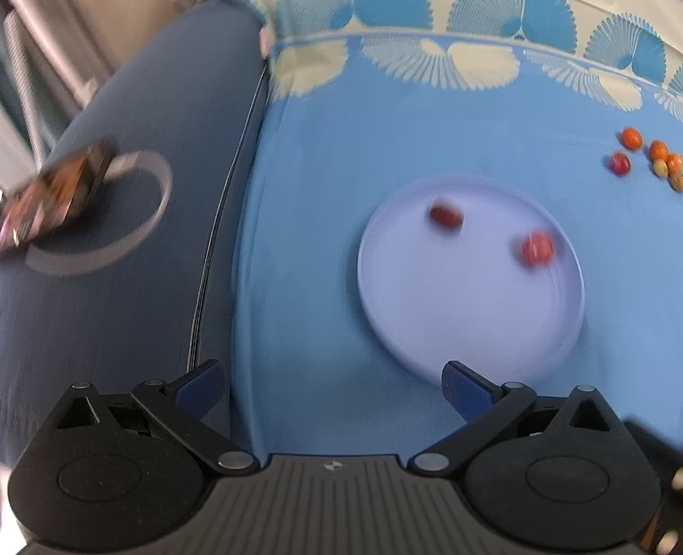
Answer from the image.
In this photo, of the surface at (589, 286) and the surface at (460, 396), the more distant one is the surface at (589, 286).
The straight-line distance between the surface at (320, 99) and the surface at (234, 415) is 41.6cm.
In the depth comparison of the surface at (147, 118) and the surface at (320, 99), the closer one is the surface at (147, 118).
